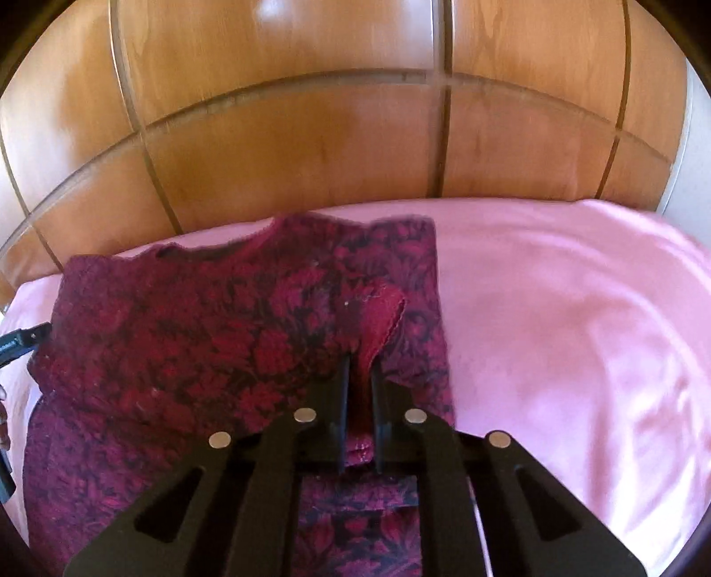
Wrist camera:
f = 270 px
[request] What's the distance to pixel [492, 131] from the camera position?
A. 27.7 cm
B. 13.6 cm
[reply] A
[request] What depth does the camera see the wooden headboard @ [311, 133] at?
A. 26.9 cm
B. 84.9 cm
C. 47.8 cm
[reply] A
[request] Which one is closer up, pixel [480, 420] or pixel [461, 235]?
A. pixel [461, 235]
B. pixel [480, 420]
[reply] B
[request] Pixel [523, 144] is how far from the camera?
A. 14.1 cm
B. 20.2 cm
C. 28.9 cm
D. 9.8 cm
[reply] C
[request] Is pixel [234, 112] nearer to the point the photo was taken from than pixel [561, 215]?
A. Yes
B. No
[reply] A
